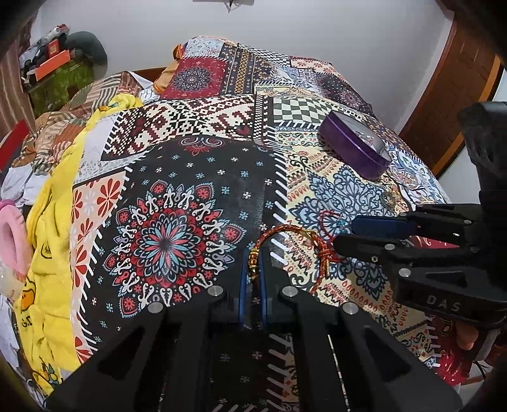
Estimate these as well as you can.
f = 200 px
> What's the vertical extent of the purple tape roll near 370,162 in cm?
I'd say 3.8 cm.
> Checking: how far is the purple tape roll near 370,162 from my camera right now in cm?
Estimated at 18.7 cm.
